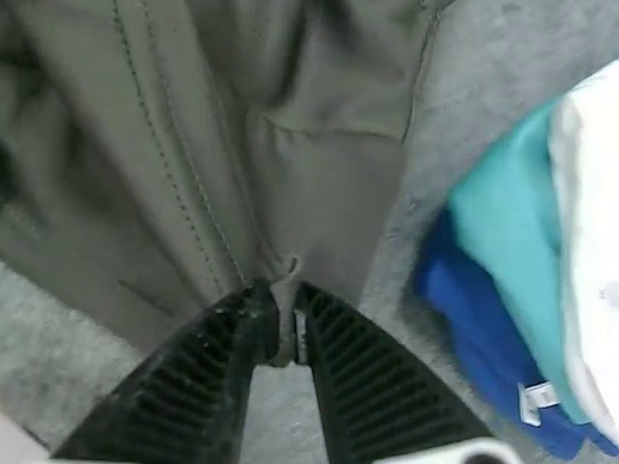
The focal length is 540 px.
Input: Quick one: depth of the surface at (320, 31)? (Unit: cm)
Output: 20.5
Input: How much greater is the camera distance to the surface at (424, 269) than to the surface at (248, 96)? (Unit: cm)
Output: 3.7
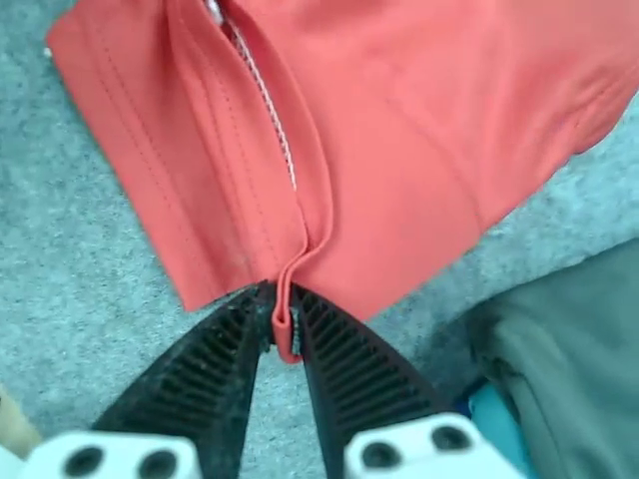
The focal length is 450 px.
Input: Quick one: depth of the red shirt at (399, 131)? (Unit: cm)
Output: 16.7
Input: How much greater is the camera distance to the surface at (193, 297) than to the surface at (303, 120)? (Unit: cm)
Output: 2.4
